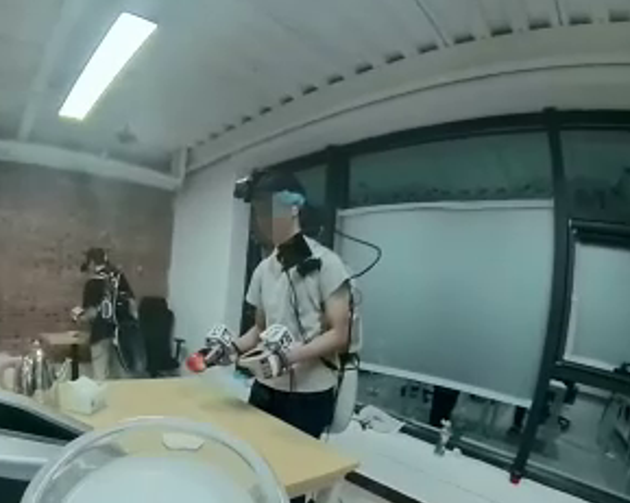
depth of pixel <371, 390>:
2.595 meters
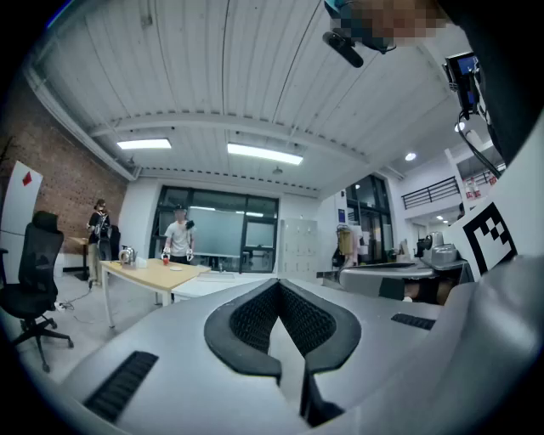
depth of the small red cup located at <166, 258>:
1.379 meters
